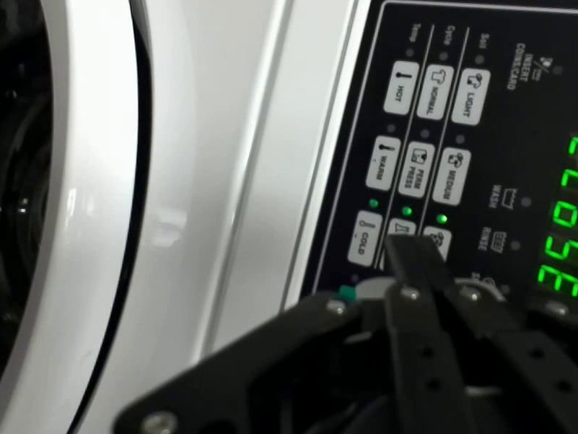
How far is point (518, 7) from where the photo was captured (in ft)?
0.671

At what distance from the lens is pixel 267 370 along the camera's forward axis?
3.91 inches

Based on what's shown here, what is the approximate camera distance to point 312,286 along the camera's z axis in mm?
235

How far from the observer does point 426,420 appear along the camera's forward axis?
77mm

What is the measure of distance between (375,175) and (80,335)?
17.9 cm

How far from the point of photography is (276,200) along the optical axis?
9.84 inches

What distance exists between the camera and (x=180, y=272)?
10.90 inches

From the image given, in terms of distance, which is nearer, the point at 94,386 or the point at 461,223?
the point at 461,223

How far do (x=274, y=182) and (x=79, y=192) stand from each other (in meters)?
0.104

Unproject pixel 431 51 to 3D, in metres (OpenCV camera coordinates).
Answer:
(0.060, -0.069, 0.219)

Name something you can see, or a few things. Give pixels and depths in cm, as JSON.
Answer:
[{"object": "green display", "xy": [576, 217], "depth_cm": 19.1}]

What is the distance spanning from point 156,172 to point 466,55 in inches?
6.80

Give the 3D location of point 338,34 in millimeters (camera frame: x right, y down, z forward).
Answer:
(23, -83, 240)

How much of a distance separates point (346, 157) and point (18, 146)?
0.385 metres

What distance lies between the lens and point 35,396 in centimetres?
28.6

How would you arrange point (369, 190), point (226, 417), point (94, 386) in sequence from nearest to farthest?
1. point (226, 417)
2. point (369, 190)
3. point (94, 386)

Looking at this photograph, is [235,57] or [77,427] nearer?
[235,57]

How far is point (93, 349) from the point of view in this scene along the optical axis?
0.293 meters
